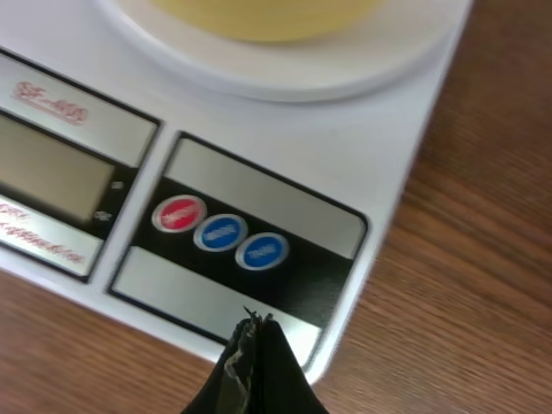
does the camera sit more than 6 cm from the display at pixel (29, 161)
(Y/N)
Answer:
Y.
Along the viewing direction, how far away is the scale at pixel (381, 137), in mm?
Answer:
125 mm.
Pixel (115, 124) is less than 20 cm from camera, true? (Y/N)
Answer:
Y.
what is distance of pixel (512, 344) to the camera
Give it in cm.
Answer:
14.4 cm.
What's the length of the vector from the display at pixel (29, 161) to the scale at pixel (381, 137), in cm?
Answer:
11.3 cm.
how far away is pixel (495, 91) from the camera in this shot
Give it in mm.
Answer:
160 mm.
